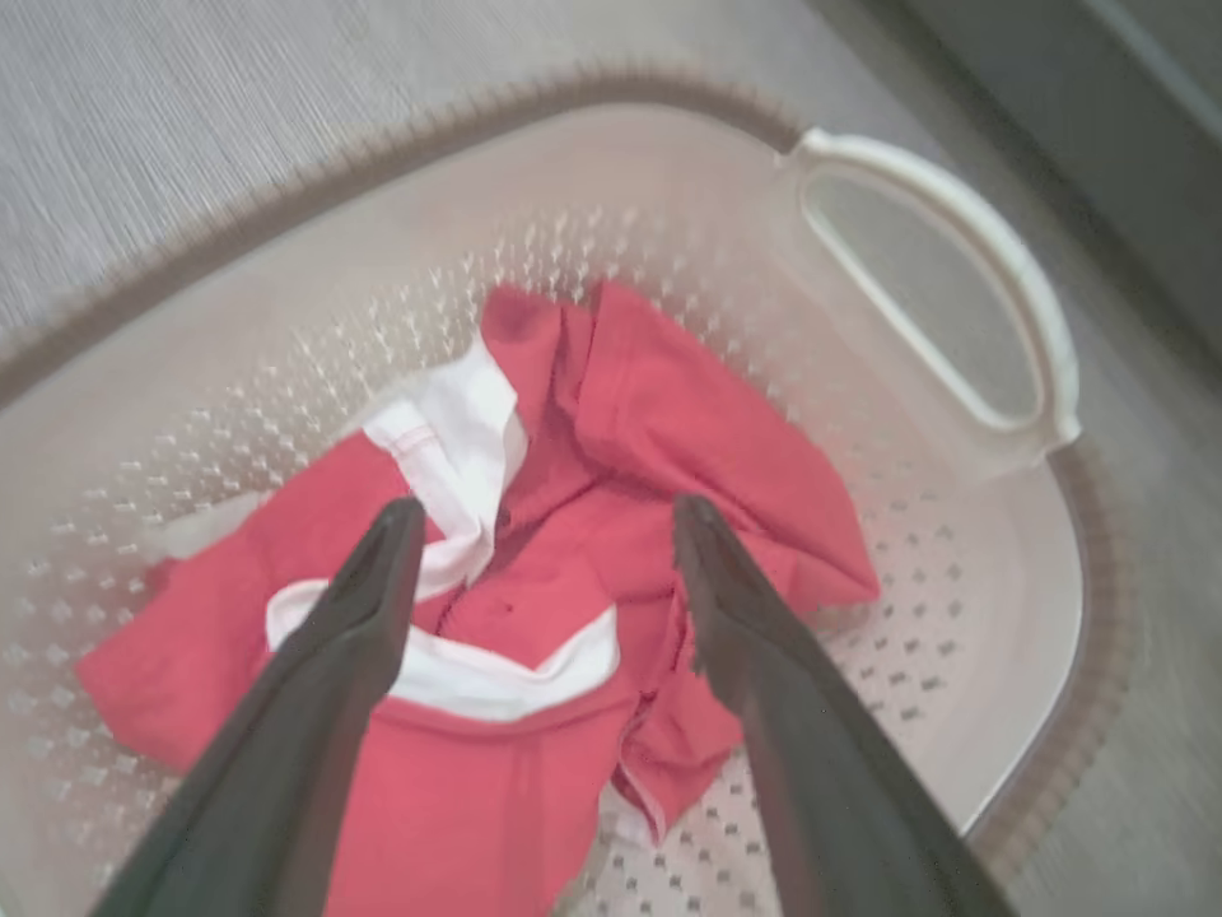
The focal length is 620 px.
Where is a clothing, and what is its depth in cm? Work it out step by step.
Pixel: (702, 432)
Endpoints: (317, 458), (700, 798)
Apparent span = √((700 - 317)² + (798 - 458)²) = 512 px
Real span ≈ 18.9 cm
Depth = focal length × real span / apparent span = 620 × 18.9 / 512 = 22.9 cm
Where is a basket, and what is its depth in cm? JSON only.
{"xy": [140, 293], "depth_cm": 15.7}
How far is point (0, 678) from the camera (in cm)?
17.0
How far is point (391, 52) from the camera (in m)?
0.394
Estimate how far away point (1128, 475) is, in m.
0.372
